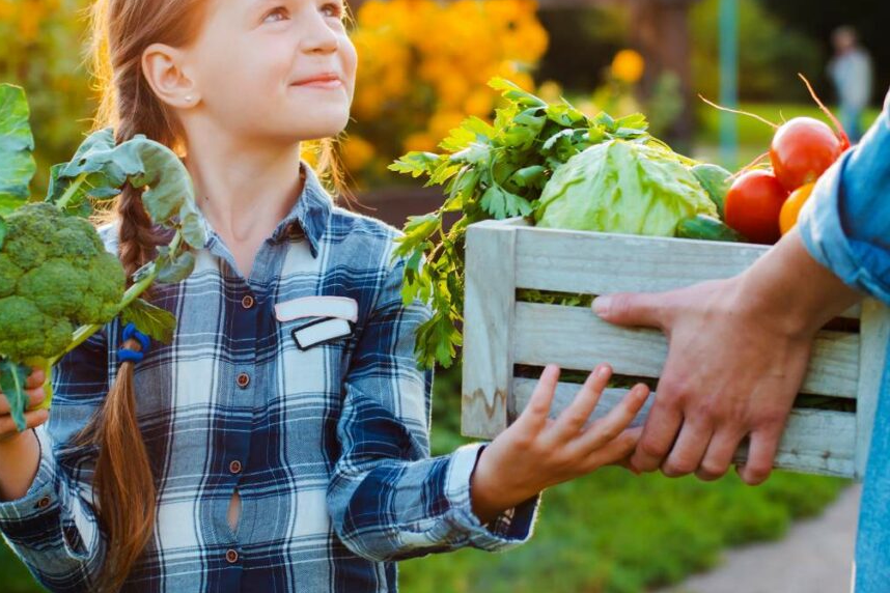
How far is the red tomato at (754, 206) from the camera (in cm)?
169.9
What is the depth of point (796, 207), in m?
1.581
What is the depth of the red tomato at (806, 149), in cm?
169.6
